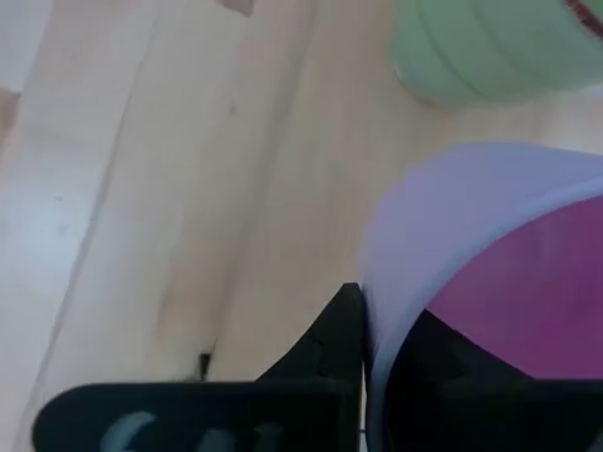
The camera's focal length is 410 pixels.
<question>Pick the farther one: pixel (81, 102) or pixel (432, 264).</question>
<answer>pixel (81, 102)</answer>
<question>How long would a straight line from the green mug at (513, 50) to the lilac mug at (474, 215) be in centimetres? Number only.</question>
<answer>8.2</answer>
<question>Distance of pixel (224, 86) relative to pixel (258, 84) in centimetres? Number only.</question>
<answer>1.8</answer>
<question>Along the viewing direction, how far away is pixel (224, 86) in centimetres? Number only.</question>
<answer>22.3</answer>
